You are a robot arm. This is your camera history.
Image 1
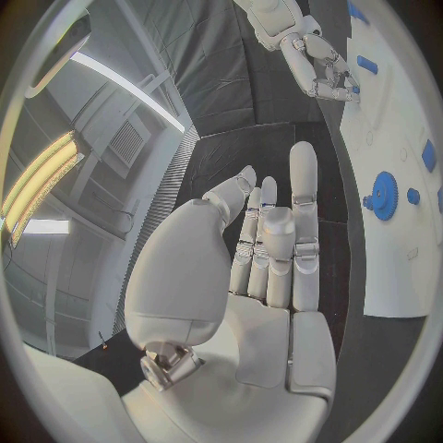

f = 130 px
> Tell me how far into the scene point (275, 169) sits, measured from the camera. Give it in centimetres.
86.5
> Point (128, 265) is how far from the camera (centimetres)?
120.3
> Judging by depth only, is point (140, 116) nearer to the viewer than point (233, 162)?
no
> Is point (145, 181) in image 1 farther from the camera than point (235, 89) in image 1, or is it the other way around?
point (145, 181) in image 1
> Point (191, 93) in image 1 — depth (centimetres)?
105.9
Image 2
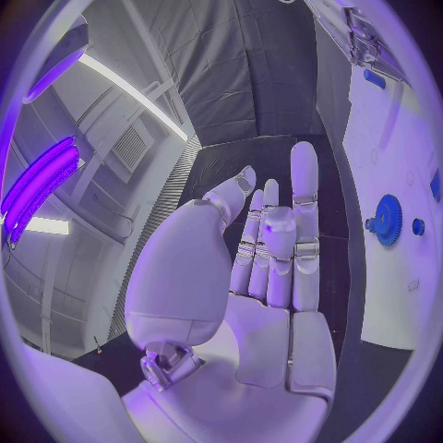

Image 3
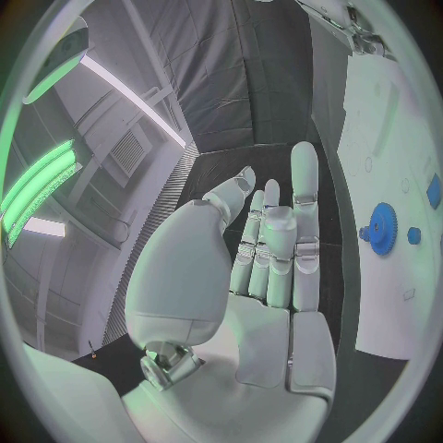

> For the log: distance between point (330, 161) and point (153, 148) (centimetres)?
249.2
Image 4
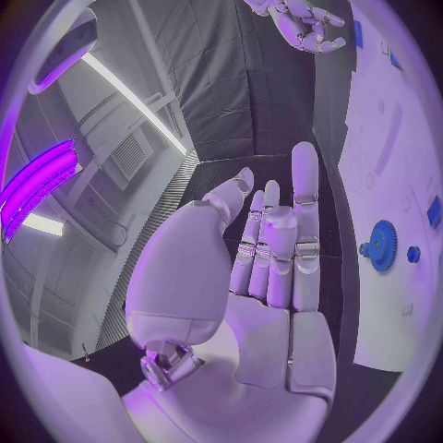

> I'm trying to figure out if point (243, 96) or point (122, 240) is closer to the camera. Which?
point (243, 96)
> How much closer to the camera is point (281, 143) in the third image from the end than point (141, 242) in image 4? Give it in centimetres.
20.6
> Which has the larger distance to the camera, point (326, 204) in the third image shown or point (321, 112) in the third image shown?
point (326, 204) in the third image shown
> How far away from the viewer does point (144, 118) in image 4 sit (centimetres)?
151.4
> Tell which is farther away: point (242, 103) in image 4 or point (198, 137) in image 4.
point (198, 137) in image 4
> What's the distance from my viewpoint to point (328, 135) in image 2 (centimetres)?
32.9
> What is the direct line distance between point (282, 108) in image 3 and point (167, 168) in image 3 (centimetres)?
179.4
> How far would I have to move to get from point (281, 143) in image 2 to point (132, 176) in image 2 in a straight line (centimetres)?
208.0
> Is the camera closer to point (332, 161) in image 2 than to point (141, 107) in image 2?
yes
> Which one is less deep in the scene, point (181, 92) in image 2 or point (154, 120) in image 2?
point (181, 92) in image 2
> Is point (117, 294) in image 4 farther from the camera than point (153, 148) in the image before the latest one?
no
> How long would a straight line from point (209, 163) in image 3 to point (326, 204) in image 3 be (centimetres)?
118.8
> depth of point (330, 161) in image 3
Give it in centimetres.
30.6
